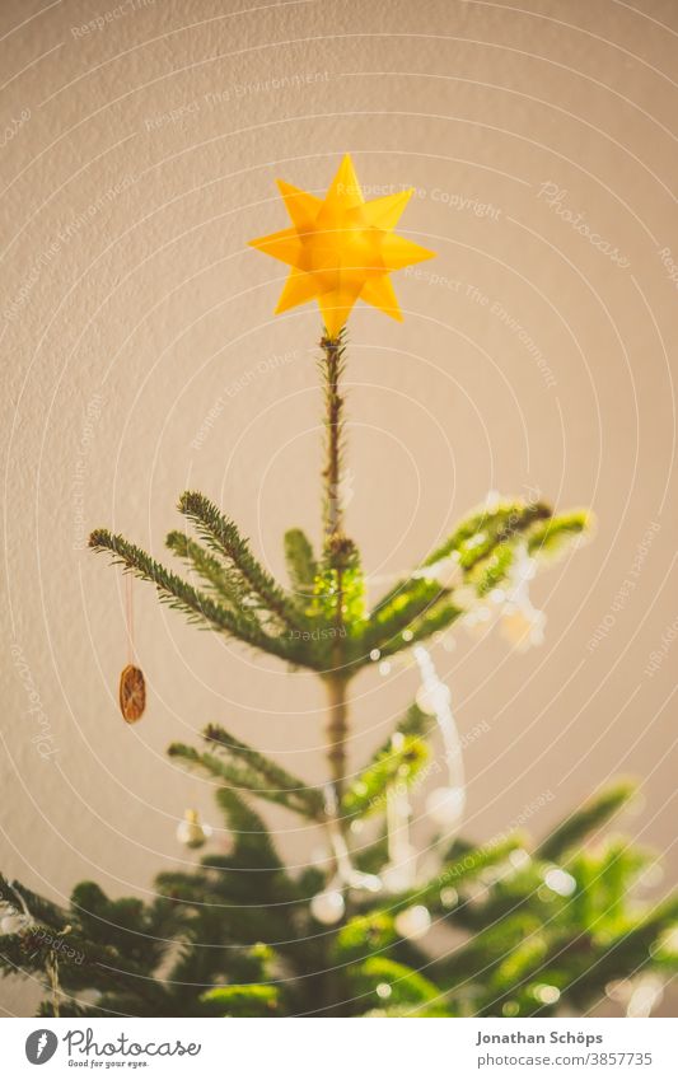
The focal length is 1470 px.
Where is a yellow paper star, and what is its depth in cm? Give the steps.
Position in the image: (341, 248)
Opposite edges: (327, 333), (349, 154)
Apparent span = √((349 - 327)² + (333 - 154)²) = 180 px
Physical span ≈ 16.2 cm
Distance = focal length × physical span / apparent span = 1470 × 16.2 / 180 = 132.3 cm
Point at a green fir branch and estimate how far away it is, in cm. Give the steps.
Position in the image: (196, 601)
Opposite edges: (92, 537), (313, 669)
Apparent span = √((313 - 92)² + (669 - 537)²) = 257 px
Physical span ≈ 21.1 cm
Distance = focal length × physical span / apparent span = 1470 × 21.1 / 257 = 120.7 cm
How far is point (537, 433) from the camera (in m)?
1.77
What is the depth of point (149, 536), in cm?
169.9
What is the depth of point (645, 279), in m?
1.76
